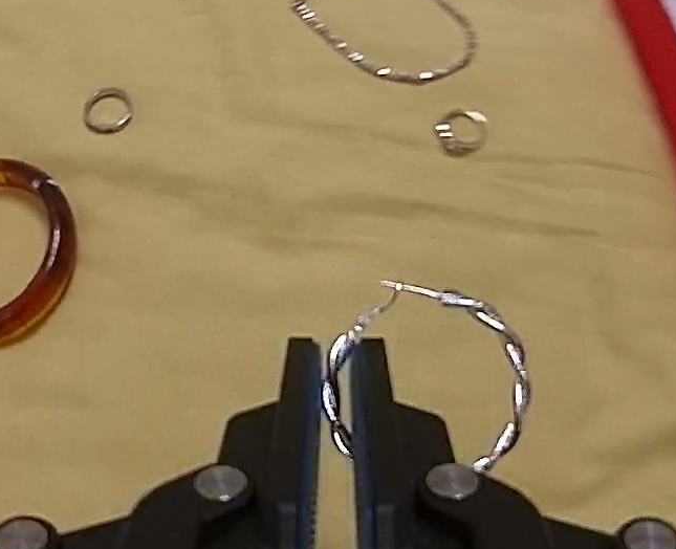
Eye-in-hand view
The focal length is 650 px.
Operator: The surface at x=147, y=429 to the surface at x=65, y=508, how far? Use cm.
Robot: 3.9 centimetres
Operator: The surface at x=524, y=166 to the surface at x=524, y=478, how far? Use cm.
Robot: 12.5 centimetres
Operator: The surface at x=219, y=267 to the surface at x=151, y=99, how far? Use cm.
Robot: 8.2 centimetres
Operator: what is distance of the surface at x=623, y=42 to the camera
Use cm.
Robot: 29.1 centimetres
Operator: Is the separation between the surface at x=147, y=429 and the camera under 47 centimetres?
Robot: yes
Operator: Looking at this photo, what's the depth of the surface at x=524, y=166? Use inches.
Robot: 10.0 inches
